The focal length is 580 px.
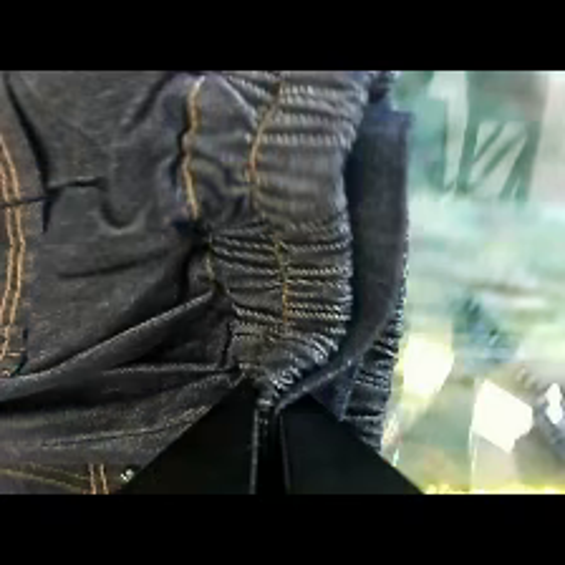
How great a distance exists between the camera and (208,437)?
0.398 feet

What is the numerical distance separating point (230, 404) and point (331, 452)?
0.033 metres

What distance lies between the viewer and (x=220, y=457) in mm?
112

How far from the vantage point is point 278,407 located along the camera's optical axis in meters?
0.138

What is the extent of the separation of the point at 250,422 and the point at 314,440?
0.059ft

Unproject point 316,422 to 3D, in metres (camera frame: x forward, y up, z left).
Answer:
(0.127, -0.024, -0.016)

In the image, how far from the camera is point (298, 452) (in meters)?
0.115

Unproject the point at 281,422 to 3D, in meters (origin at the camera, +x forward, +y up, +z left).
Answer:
(0.131, -0.025, -0.008)

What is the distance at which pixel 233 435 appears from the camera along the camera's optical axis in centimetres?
12.3

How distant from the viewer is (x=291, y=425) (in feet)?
0.418

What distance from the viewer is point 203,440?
120 millimetres

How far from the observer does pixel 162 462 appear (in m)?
0.110

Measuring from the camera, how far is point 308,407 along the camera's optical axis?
13.6cm

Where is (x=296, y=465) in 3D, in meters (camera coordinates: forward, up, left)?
(0.110, -0.029, -0.010)
